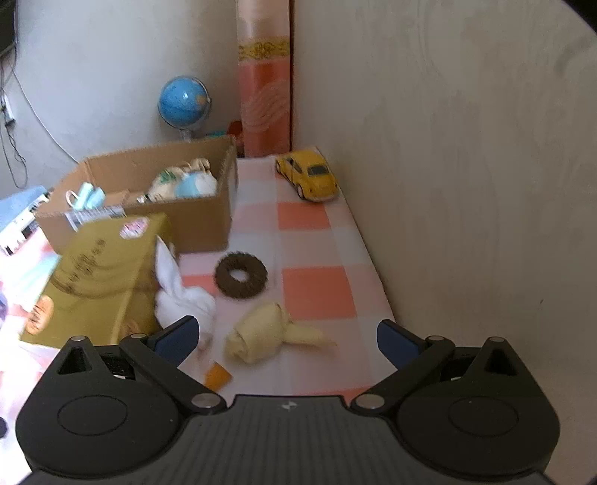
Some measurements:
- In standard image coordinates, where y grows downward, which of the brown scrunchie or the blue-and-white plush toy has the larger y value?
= the brown scrunchie
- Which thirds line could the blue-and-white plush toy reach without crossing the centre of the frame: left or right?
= left
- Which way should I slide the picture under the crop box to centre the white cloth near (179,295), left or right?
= right
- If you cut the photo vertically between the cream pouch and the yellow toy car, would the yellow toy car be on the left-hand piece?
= no
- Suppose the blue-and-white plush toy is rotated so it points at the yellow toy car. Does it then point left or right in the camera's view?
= right
